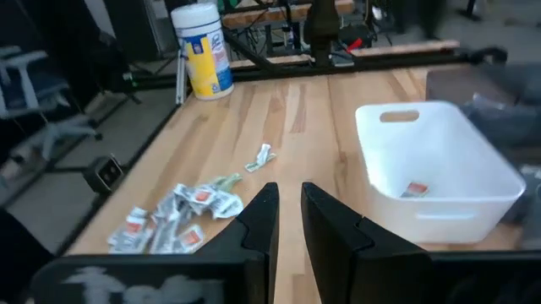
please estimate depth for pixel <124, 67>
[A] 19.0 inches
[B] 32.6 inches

B

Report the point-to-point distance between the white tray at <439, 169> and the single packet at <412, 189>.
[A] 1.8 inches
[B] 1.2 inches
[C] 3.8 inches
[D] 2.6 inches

D

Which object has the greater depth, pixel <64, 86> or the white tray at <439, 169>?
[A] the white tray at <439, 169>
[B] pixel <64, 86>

B

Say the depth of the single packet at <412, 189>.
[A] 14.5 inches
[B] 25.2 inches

A

